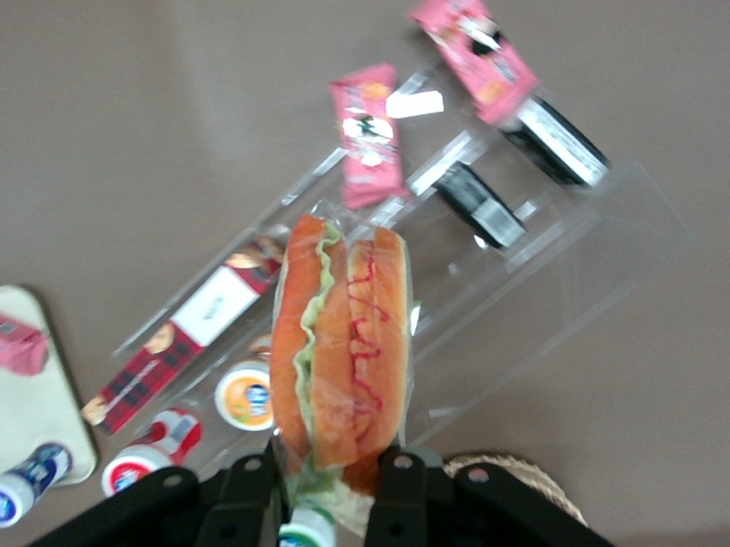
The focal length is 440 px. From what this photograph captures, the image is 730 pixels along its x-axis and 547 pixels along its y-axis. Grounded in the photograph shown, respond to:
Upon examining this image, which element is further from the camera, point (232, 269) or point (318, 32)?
point (318, 32)

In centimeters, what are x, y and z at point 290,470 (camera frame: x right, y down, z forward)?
(-2.2, 5.5, 12.2)

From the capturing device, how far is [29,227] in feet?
1.654

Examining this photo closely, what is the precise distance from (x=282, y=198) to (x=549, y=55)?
309mm

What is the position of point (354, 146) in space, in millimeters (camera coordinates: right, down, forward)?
(-14, -116, 400)

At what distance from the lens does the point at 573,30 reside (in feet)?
1.401

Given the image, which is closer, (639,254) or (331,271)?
(331,271)

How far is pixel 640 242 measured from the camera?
1.532 ft

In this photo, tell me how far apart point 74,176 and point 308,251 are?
1.470ft

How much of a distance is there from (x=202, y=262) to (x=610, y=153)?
0.456 m

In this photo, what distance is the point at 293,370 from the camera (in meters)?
0.142

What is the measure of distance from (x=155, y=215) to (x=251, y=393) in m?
0.264

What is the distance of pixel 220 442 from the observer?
1.701 ft

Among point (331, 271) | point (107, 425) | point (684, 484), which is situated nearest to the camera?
point (331, 271)

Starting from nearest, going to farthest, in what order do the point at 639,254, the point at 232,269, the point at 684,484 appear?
the point at 232,269, the point at 639,254, the point at 684,484

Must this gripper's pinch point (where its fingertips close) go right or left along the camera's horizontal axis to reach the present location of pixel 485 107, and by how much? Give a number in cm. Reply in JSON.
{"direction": "right", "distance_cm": 11.3}

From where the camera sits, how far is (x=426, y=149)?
1.508 ft

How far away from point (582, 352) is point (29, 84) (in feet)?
2.219

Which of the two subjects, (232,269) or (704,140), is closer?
(232,269)

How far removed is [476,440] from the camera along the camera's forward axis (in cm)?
53.0

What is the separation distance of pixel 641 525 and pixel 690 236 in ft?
1.192

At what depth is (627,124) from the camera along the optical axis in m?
0.442

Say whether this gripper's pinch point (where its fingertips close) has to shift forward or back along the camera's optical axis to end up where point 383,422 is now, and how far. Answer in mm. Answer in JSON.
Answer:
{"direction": "back", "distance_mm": 26}

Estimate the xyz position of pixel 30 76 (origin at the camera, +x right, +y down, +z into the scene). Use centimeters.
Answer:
(-36.4, -21.2, 46.7)

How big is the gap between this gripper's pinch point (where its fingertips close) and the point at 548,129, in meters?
0.266

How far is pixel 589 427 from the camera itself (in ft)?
1.697

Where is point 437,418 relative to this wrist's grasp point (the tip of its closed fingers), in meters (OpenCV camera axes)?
(0.091, 0.120, 0.371)
